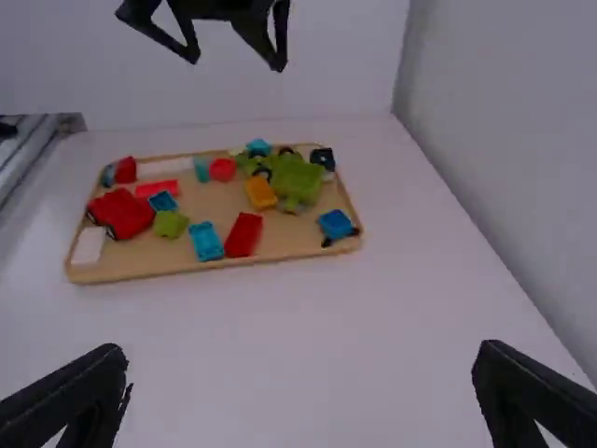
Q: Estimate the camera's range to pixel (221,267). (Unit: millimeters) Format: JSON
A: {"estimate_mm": 454}
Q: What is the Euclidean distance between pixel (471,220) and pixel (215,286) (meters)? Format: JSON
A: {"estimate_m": 0.372}
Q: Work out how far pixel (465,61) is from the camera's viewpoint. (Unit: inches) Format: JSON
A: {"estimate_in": 21.5}
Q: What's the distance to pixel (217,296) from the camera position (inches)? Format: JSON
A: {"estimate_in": 16.7}
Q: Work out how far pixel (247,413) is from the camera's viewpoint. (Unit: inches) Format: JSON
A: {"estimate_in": 12.9}
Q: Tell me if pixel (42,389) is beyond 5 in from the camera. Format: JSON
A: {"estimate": false}
